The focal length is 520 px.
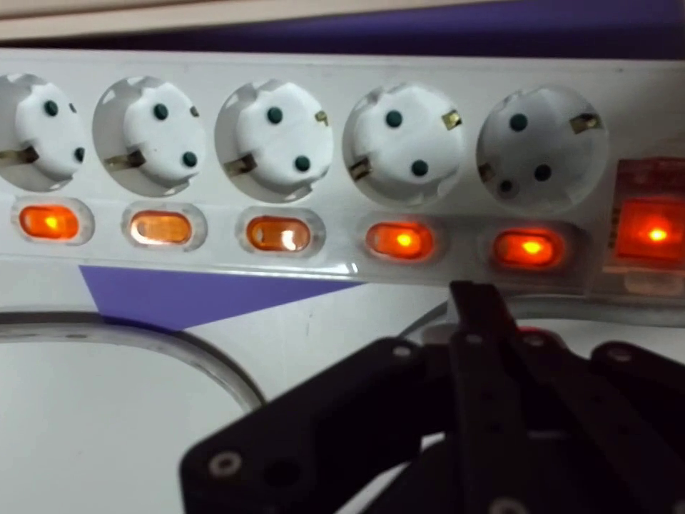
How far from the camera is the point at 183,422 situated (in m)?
0.25

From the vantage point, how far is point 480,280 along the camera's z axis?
17.4 centimetres

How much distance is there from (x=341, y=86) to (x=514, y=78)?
0.05 m

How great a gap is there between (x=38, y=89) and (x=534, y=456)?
0.664 ft

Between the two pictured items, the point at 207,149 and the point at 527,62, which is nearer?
the point at 527,62

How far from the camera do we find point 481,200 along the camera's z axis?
16.6 cm

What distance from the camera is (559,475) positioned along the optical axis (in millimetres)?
83

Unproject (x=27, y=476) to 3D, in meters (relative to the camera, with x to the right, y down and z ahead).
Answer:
(-0.161, 0.113, 0.281)

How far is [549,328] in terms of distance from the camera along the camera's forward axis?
0.692 feet

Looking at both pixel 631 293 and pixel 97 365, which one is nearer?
pixel 631 293

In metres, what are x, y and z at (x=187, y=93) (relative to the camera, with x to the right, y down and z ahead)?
(-0.049, -0.052, 0.172)

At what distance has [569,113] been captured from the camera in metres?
0.16

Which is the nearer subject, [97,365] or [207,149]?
[207,149]

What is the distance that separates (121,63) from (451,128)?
0.11 m

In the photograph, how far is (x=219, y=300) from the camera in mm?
233

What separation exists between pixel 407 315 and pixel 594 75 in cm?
11.6

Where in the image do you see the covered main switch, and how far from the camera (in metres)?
[656, 232], 0.159 metres

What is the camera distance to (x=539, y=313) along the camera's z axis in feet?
0.64
